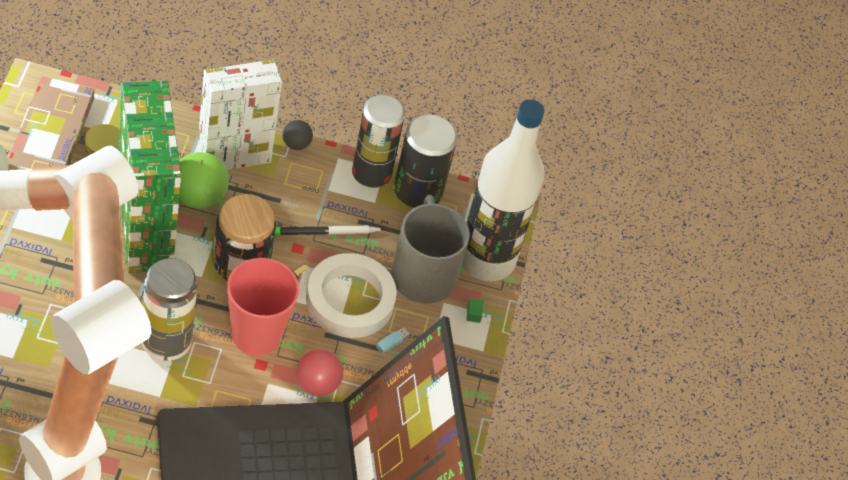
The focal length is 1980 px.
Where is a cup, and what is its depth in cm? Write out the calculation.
Position in the image: (260, 298)
Edges: (263, 258), (263, 354)
Size in pixels = 354 − 258 = 96 px
Real size ≈ 11.9 cm
Depth = focal length × real size ÷ size in pixels = 1980 × 11.9 ÷ 96 = 245.4 cm
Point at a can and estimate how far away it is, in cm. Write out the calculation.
Position in the image: (425, 160)
Edges: (400, 156), (449, 167)
Size in pixels = √((449 − 400)² + (167 − 156)²) = 50 px
Real size ≈ 6.5 cm
Depth = focal length × real size ÷ size in pixels = 1980 × 6.5 ÷ 50 = 257.4 cm
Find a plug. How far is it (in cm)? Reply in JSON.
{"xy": [392, 340], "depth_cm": 243.4}
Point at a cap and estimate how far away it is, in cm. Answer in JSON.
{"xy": [101, 138], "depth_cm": 254.0}
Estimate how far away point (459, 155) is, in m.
3.813
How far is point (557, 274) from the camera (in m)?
3.682
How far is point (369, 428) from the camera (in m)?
2.310
